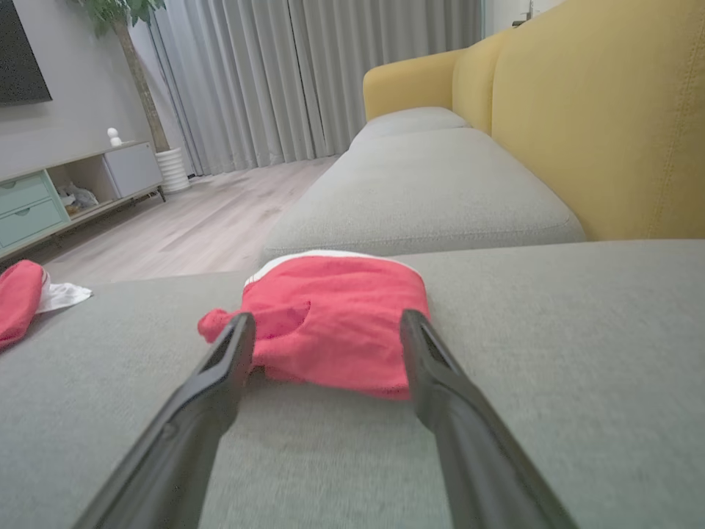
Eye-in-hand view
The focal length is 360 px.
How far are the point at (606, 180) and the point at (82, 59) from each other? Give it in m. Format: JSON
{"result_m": 3.52}
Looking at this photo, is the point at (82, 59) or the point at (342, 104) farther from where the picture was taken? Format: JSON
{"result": "point at (342, 104)"}
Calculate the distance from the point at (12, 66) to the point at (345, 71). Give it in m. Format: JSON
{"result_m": 2.47}
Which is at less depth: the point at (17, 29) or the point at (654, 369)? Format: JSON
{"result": "point at (654, 369)"}
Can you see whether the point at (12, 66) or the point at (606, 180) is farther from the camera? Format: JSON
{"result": "point at (12, 66)"}
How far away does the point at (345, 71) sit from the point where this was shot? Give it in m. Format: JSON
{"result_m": 3.41}
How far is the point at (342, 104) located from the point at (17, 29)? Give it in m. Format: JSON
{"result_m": 2.43}
